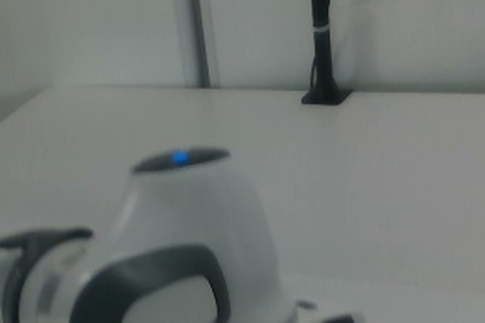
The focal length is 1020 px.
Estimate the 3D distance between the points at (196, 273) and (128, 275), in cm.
4.4
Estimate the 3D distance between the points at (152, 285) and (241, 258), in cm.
7.7
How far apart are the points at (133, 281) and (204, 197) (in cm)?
7.7
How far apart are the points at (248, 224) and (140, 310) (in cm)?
10.1
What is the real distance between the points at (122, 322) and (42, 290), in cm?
6.5
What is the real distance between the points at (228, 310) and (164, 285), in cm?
6.8
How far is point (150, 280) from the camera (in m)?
0.621
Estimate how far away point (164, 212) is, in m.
0.643
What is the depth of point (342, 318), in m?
0.725
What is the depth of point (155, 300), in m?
0.622
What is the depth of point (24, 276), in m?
0.678
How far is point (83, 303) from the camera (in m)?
0.618
